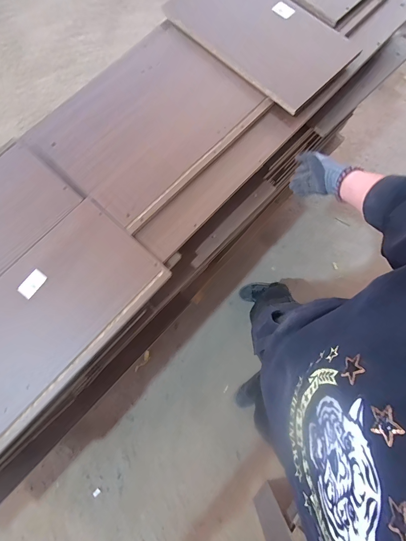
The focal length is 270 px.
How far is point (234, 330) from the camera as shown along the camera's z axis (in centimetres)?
148.9

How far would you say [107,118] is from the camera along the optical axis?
781 millimetres

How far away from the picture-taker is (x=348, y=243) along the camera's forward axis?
4.955 ft

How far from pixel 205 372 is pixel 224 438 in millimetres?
316

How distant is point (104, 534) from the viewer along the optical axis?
1.250m

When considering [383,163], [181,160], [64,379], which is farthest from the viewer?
[383,163]

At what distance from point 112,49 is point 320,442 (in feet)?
8.208

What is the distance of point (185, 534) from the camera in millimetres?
1229

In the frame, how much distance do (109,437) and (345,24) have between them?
1848 millimetres

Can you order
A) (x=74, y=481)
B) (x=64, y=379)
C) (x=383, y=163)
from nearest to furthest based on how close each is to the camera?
(x=64, y=379), (x=74, y=481), (x=383, y=163)

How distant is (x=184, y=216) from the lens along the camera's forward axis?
0.737 metres

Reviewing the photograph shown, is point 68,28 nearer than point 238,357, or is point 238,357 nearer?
point 238,357

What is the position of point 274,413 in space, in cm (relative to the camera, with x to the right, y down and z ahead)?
(13.3, 26.5, 50.3)

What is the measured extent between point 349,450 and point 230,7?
3.829 feet

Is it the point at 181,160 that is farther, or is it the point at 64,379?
the point at 181,160

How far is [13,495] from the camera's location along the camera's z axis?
1.267 metres

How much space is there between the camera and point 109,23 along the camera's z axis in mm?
1920

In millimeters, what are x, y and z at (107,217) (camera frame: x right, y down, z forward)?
(-248, -137, 711)

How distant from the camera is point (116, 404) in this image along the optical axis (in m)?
1.366

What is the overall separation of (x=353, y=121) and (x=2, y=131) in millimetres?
2239

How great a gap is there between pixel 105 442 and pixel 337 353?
1411 mm

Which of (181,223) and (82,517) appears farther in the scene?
(82,517)

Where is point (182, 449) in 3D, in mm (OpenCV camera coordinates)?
(-100, 881, 1346)
